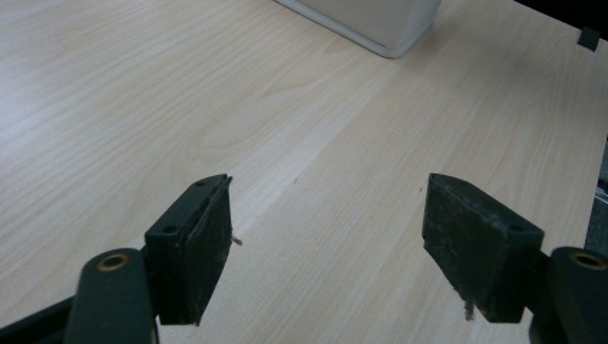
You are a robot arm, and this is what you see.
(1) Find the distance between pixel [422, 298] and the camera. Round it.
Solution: approximately 0.19m
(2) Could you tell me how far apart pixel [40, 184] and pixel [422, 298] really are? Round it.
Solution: approximately 0.25m
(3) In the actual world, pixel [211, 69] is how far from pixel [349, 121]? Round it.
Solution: approximately 0.13m
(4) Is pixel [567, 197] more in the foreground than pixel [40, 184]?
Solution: no
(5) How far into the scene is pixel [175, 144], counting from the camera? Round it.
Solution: approximately 0.22m
